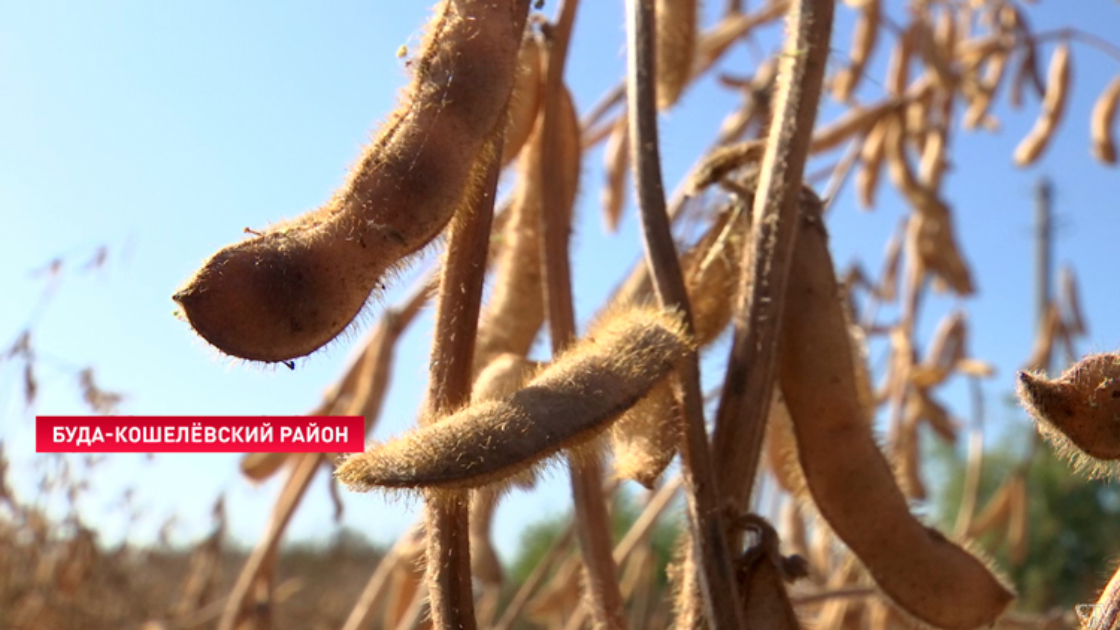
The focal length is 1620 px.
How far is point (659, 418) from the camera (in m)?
0.211
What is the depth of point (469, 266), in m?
0.210
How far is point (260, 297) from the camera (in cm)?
18.8
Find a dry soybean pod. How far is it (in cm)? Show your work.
Position in the image: (532, 412)
Edge pixels: (359, 490), (684, 335)
Apparent span = sqrt((684 - 359)**2 + (490 - 335)**2) = 360 px
Actual span ~ 4.3 cm
Distance = focal length * actual span / apparent span = 1620 * 4.3 / 360 = 19.4 cm
